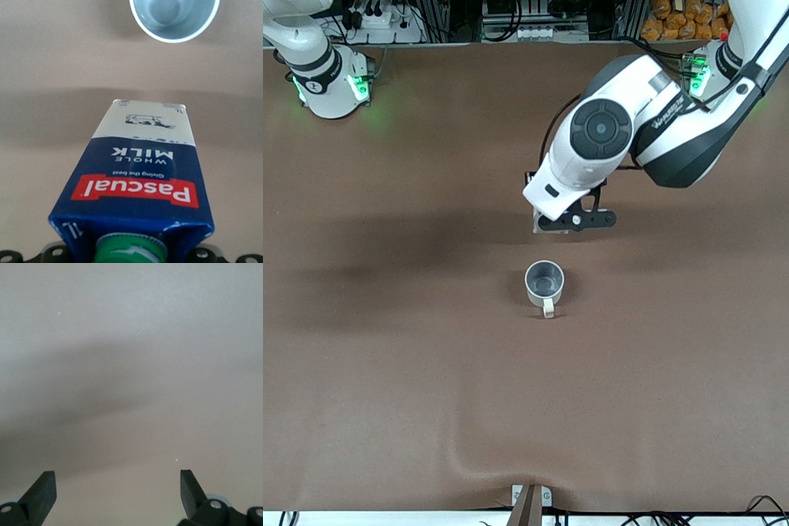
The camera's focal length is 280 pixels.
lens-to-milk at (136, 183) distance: 5.0 in.
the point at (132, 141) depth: 6.6 in.
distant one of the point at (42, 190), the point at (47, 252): The point at (42, 190).
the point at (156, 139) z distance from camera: 6.7 in.
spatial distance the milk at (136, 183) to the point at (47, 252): 1.9 in.
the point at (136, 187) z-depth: 4.9 in.
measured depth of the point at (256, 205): 18.5 in.
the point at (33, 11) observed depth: 13.5 in.
